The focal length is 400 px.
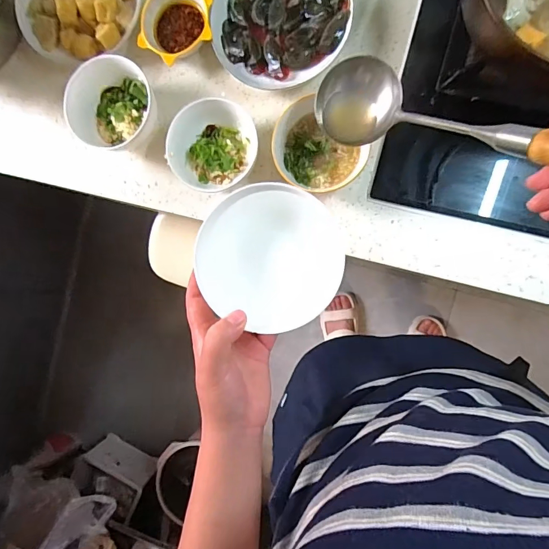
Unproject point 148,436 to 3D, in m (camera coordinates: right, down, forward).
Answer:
(-0.522, 0.672, 1.661)

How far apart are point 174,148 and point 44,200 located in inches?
34.92

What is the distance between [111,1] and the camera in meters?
0.579

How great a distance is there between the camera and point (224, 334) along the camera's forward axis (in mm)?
327

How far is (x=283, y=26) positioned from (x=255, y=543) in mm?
634

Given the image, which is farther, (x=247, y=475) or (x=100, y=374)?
(x=100, y=374)

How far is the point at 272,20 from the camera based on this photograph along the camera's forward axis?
572mm

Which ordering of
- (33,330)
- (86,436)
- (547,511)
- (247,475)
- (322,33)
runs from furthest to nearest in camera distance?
(86,436) → (33,330) → (322,33) → (247,475) → (547,511)

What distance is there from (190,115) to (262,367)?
0.379 meters

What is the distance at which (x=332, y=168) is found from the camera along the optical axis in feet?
1.817

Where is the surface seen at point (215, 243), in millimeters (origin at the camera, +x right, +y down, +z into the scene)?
(-53, -28, 361)

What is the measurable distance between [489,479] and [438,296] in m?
1.218

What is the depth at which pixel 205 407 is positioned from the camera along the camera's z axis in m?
0.353

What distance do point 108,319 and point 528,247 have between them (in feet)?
4.838

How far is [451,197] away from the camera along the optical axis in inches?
21.99

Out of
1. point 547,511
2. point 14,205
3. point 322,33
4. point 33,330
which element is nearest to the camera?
point 547,511

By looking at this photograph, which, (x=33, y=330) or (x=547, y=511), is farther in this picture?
(x=33, y=330)

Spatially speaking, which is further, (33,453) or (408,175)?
(33,453)

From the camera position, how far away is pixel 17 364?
4.321ft

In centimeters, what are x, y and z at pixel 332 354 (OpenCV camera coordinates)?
(9.7, 13.5, 67.2)

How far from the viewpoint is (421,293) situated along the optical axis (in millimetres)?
1404

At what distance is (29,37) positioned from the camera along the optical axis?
61.9 cm
